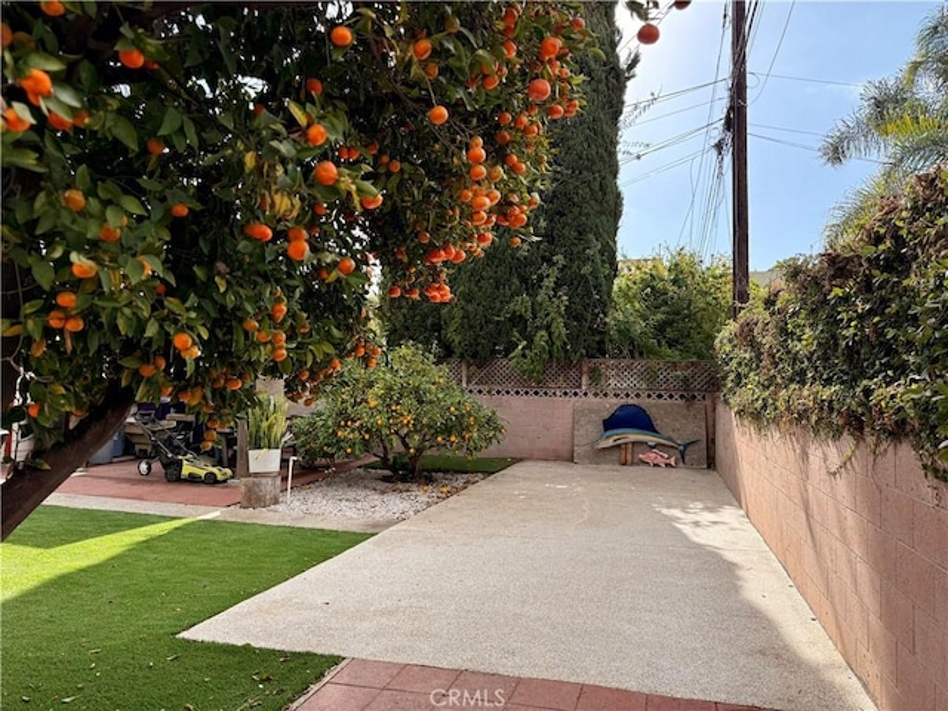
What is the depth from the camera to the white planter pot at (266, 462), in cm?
739.1
